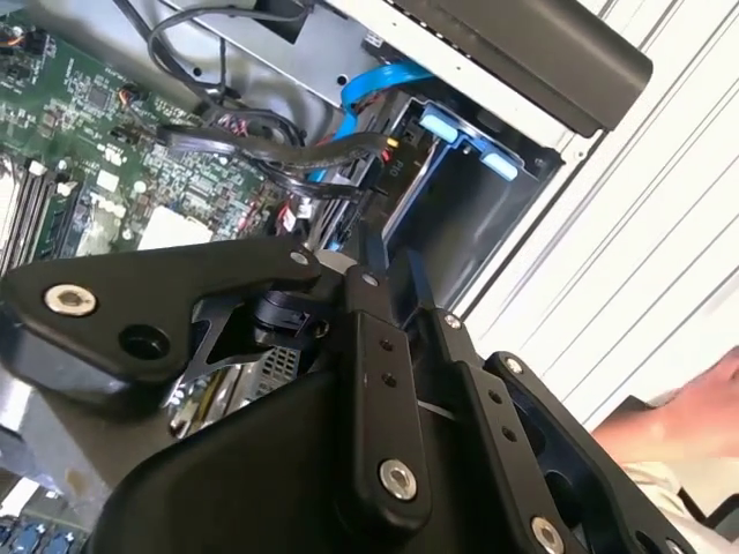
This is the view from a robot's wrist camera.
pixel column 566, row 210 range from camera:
0.361 metres
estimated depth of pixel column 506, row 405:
0.092 metres
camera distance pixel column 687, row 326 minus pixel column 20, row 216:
0.083 metres
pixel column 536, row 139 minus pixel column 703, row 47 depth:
-0.128 metres
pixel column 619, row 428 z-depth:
0.555 metres
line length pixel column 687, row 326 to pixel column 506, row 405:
0.415 metres
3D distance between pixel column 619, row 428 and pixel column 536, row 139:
0.506 metres
